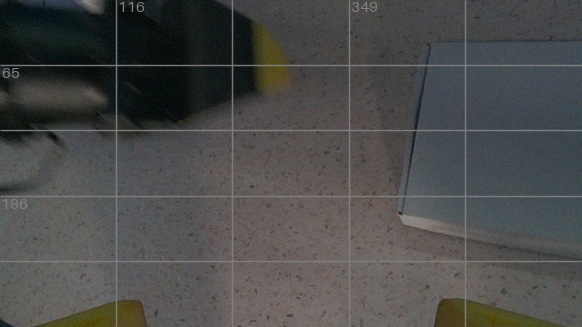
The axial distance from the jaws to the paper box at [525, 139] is 6.9 in.
